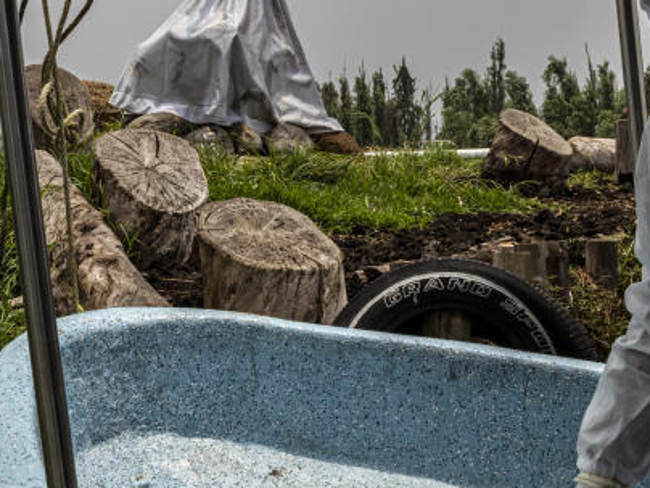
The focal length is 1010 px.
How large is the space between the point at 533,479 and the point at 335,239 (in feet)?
9.07

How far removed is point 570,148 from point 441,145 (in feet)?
3.88

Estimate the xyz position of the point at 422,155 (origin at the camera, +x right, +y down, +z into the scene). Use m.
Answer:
(0.75, -0.70, 8.07)

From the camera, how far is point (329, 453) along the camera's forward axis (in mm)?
2469

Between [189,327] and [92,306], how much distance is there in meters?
1.26

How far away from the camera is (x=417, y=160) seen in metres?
7.76

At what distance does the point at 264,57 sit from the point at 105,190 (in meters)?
4.36

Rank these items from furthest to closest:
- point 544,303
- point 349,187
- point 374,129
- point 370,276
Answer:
1. point 374,129
2. point 349,187
3. point 370,276
4. point 544,303

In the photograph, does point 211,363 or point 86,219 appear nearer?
point 211,363

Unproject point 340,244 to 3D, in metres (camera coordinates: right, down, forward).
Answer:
(0.07, 0.00, 4.97)

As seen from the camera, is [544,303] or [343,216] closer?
[544,303]

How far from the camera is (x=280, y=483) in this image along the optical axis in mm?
2350

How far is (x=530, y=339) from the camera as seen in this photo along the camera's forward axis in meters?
2.95

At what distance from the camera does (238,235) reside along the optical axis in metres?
3.72

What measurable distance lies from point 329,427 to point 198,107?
5904 mm

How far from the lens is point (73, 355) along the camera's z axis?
2.27 m

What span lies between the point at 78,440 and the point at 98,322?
270mm

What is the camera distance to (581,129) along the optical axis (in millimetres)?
9662

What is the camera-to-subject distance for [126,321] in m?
2.39

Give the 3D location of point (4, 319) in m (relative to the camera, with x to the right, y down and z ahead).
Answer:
(-1.26, 0.30, 3.90)

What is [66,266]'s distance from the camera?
142 inches

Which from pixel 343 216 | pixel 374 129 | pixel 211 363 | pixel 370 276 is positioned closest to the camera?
pixel 211 363

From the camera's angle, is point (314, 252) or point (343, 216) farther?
point (343, 216)
